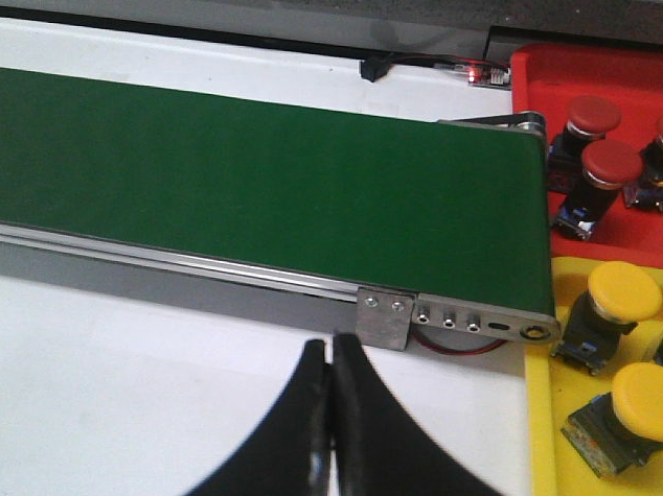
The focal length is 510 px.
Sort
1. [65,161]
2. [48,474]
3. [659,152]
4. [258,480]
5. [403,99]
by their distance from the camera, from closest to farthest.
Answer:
[258,480] → [48,474] → [65,161] → [659,152] → [403,99]

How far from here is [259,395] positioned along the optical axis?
33.4 centimetres

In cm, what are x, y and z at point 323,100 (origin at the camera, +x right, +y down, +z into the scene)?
(-0.8, -14.6, 50.8)

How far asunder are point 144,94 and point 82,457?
262 millimetres

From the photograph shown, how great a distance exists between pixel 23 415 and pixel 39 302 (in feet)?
0.28

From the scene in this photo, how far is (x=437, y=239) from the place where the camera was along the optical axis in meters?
0.32

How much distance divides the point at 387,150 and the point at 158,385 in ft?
0.72

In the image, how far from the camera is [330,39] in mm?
545

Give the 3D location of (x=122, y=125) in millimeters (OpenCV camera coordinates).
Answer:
(-155, -91, 382)

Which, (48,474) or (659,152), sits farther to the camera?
(659,152)

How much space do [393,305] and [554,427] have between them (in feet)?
0.41

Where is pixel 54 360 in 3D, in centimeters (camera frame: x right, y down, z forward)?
(-18.5, 7.6, 34.8)

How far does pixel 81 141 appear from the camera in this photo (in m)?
0.37

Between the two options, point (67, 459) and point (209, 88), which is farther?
point (209, 88)

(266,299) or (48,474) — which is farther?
(266,299)

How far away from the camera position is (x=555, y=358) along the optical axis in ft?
1.13

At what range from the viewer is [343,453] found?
0.278 ft

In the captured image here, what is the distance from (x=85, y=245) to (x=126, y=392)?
97mm

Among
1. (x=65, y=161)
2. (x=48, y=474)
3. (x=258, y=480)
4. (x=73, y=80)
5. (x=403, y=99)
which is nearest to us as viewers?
(x=258, y=480)

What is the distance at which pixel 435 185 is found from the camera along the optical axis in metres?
0.34

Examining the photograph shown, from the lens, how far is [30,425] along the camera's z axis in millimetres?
323

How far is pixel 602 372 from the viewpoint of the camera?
33.9 cm

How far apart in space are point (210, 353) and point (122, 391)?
0.06m
